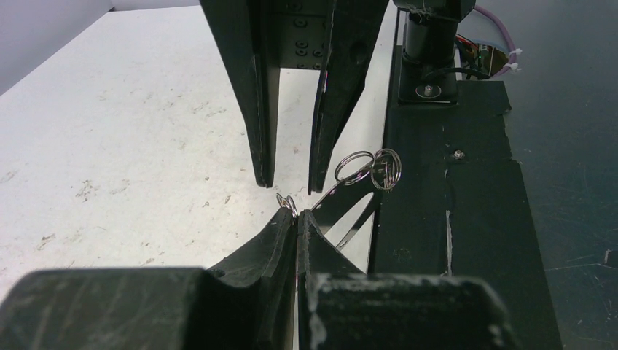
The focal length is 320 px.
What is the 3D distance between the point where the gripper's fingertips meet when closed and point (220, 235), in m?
0.19

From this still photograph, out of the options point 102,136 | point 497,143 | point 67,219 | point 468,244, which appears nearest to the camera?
point 468,244

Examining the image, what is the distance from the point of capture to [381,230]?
0.958 ft

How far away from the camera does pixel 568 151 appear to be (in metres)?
0.31

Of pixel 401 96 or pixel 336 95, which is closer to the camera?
pixel 336 95

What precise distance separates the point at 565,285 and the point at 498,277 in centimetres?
4.6

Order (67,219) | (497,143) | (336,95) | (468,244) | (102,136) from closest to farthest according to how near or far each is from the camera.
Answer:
(336,95), (468,244), (497,143), (67,219), (102,136)

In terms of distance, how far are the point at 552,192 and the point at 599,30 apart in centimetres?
30.7

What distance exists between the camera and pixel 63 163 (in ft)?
1.41

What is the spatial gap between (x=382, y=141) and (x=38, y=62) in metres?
0.77

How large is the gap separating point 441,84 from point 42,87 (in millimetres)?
689

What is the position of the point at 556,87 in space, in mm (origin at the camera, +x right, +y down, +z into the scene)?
(298, -109, 372)

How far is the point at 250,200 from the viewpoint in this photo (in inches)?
13.32

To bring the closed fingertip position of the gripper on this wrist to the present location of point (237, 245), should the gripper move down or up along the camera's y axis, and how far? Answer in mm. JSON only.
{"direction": "down", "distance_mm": 48}

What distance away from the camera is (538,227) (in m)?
0.27

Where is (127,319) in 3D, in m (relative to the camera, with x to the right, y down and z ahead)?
(-0.017, 0.013, 0.030)

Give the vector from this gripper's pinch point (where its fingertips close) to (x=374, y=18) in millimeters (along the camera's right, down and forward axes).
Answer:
(32, -81, -23)

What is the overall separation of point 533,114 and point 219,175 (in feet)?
1.19

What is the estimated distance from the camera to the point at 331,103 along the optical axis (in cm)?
15.0

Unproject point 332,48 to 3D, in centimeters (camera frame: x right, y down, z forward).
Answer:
(1.1, -5.6, 13.5)

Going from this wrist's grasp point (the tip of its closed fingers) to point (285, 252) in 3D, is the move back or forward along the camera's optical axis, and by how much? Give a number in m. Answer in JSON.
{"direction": "back", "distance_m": 0.047}

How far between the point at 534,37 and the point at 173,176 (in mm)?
524

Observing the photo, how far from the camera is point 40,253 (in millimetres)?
337

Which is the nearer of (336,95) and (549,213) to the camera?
(336,95)

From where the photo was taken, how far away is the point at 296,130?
1.303 feet

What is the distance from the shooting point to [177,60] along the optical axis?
0.56m

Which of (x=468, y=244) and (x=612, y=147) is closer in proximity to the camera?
(x=468, y=244)
